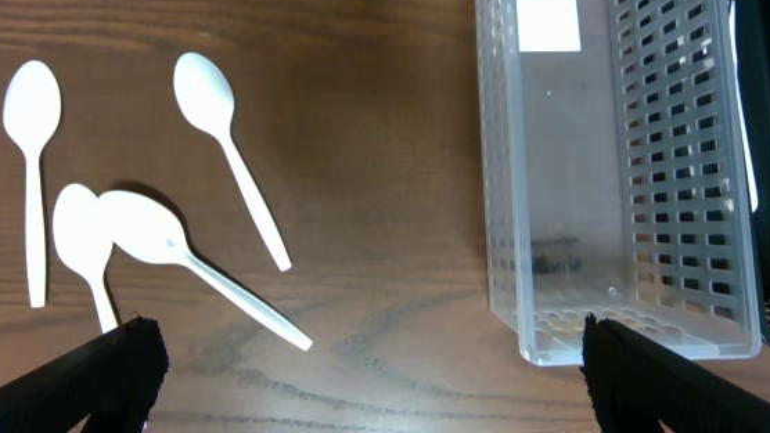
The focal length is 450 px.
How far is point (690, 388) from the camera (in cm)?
6.5
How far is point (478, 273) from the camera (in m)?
0.317
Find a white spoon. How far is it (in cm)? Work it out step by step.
Location: (31, 109)
Edge pixels: (31, 61), (31, 305)
Size in the image = 305 − 61 = 244 px
Physical size ≈ 16.7 cm
Distance from the camera = focal length × physical size ÷ size in the image = 450 × 16.7 ÷ 244 = 30.8 cm
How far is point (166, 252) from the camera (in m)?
0.300
